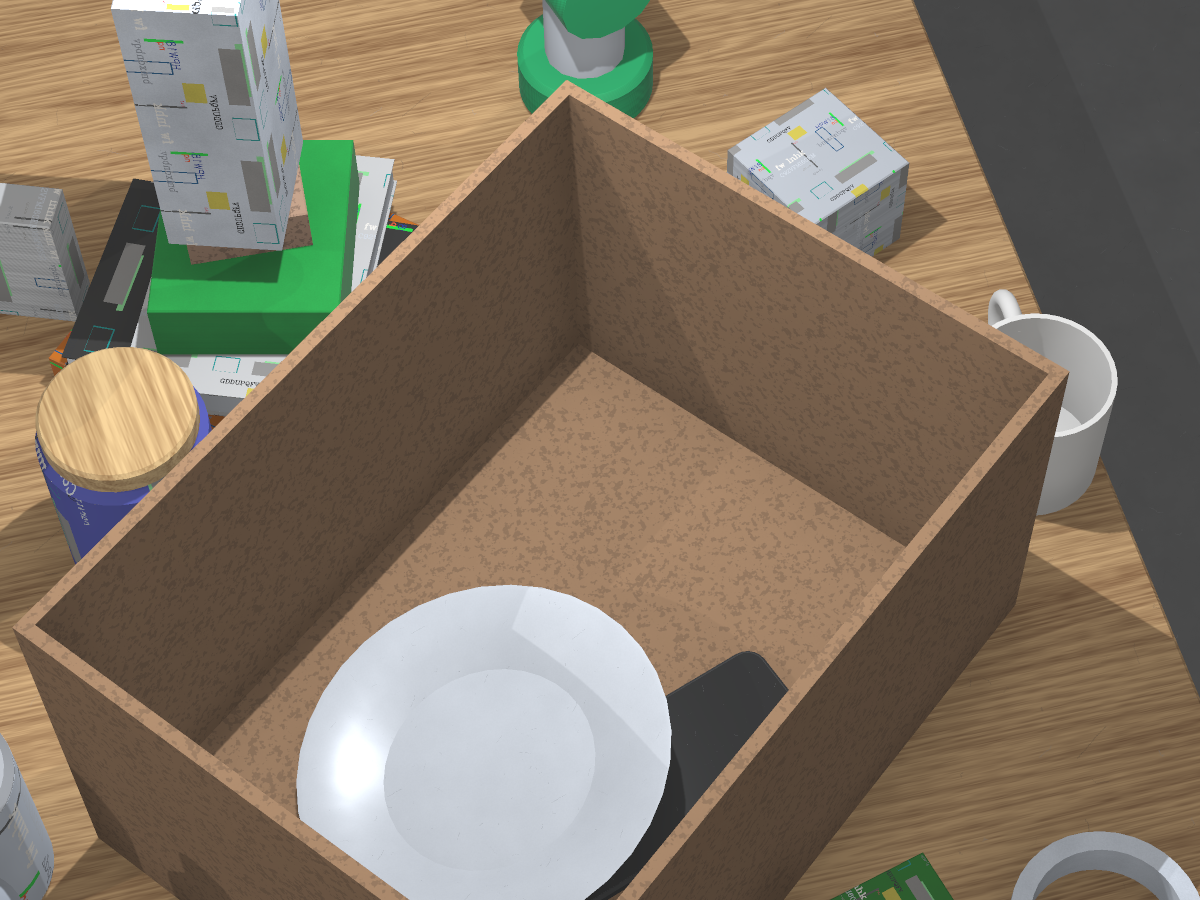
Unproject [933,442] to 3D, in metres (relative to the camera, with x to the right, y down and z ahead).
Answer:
(0.170, -0.004, 1.352)

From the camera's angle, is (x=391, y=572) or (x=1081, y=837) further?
(x=391, y=572)

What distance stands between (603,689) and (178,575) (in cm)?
23.2

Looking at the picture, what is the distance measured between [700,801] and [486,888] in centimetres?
22.7

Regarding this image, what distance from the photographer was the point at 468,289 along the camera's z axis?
1.365 m

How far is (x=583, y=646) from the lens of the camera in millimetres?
1372

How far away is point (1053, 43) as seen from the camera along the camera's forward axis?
2831 mm

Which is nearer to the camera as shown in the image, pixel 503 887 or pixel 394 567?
pixel 503 887

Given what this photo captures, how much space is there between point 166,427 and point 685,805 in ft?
1.073

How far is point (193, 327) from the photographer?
1.433 metres

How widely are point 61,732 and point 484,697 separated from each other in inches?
9.12

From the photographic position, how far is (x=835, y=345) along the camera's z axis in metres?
1.347

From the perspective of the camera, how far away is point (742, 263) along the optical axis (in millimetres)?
1349

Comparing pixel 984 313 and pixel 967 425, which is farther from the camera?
pixel 984 313

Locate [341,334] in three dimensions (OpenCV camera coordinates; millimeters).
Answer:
(-124, -56, 1274)

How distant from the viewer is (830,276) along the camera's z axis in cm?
130.5

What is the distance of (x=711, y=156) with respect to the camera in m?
1.602

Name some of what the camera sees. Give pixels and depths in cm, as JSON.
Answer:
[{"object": "plate", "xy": [489, 748], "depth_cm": 136.4}]
